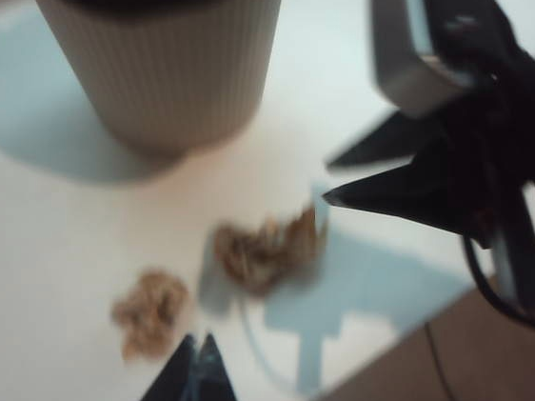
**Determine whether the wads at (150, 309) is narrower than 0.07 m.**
Yes

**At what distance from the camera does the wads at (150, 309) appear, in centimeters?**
33.5

